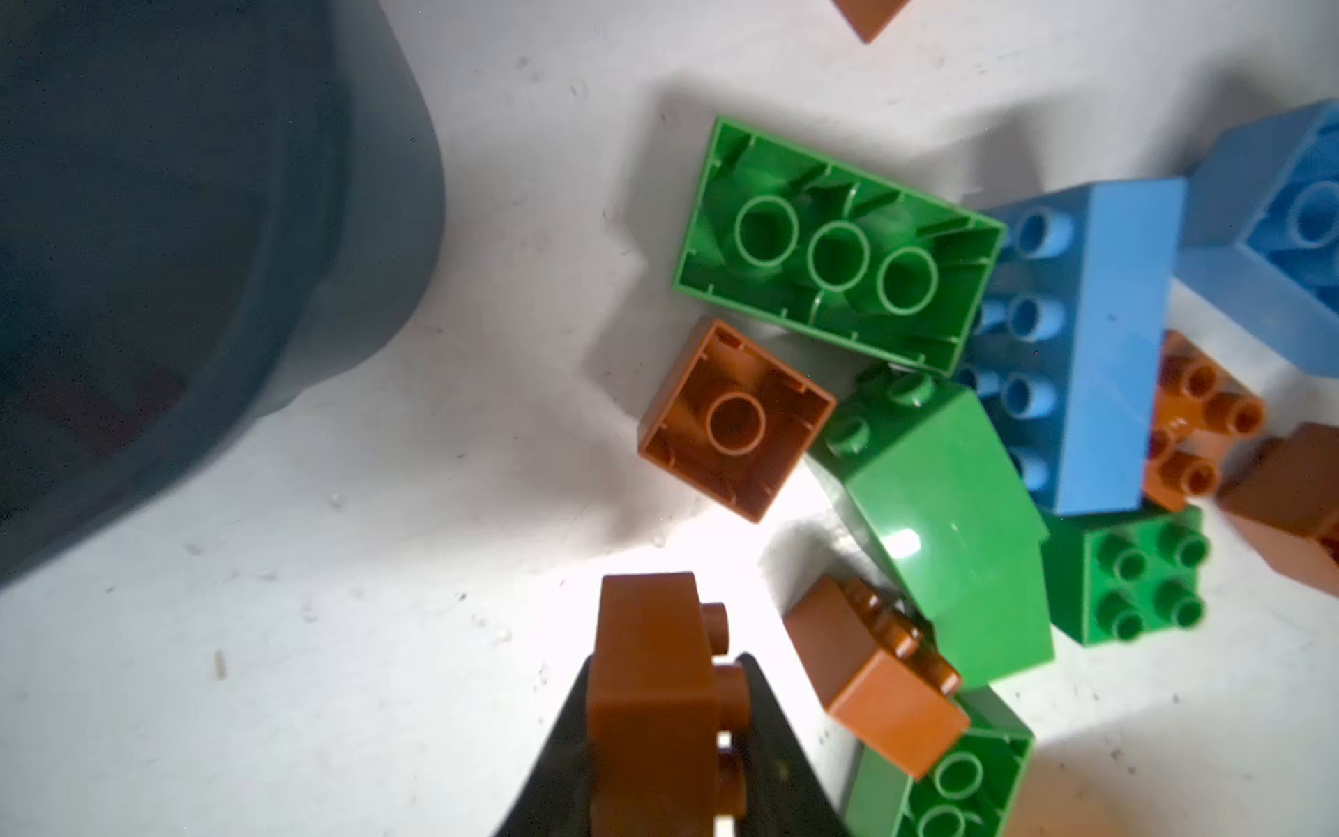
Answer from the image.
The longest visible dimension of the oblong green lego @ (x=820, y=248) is 6 cm.
